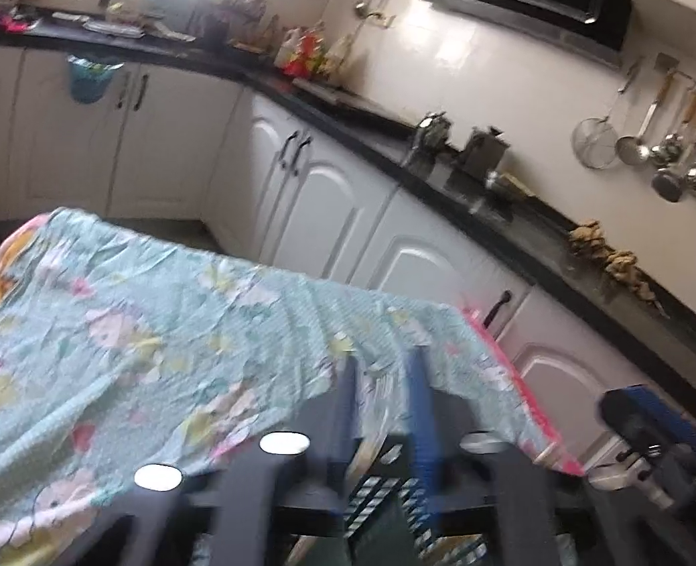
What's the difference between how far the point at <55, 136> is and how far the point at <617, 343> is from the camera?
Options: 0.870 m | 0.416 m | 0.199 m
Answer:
0.416 m
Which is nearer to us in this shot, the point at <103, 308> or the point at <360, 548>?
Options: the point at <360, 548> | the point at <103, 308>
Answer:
the point at <360, 548>
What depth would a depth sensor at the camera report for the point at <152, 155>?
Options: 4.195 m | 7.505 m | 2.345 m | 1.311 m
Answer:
1.311 m
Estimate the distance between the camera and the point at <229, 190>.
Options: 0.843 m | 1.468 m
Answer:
1.468 m
